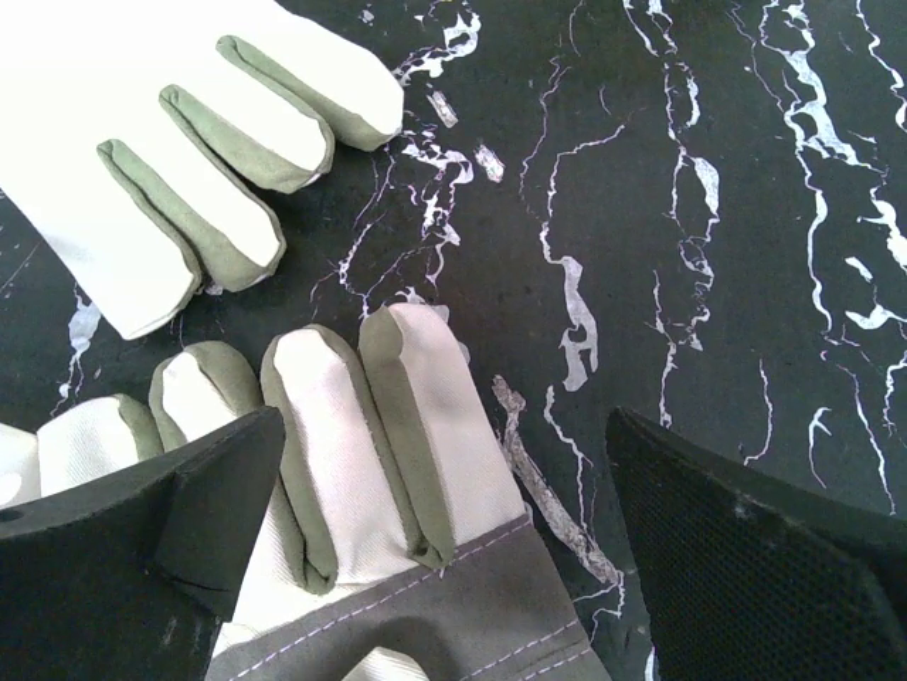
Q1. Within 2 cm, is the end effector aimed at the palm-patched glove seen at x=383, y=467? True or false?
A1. false

